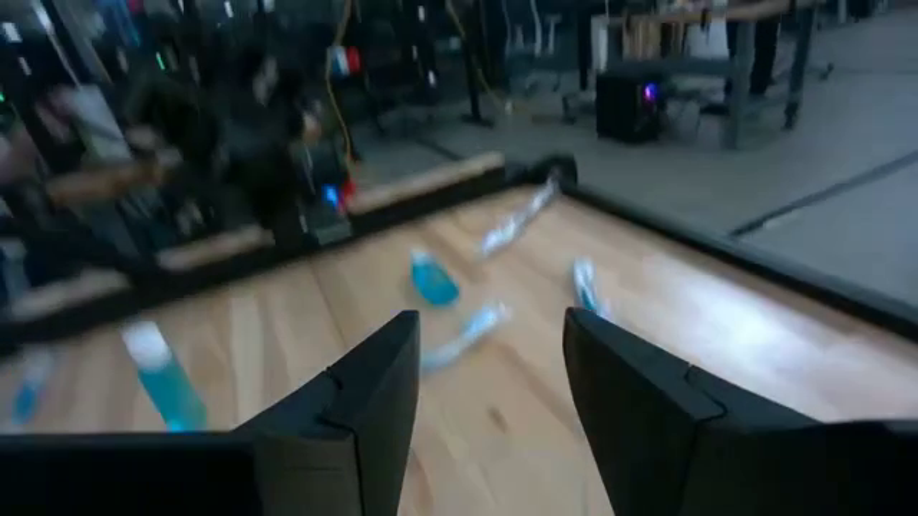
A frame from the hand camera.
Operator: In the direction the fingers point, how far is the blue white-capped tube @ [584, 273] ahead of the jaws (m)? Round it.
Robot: 0.33
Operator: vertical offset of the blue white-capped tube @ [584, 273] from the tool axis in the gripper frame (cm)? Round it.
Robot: down 13
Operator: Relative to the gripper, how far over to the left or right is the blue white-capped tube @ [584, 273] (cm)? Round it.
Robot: right 12
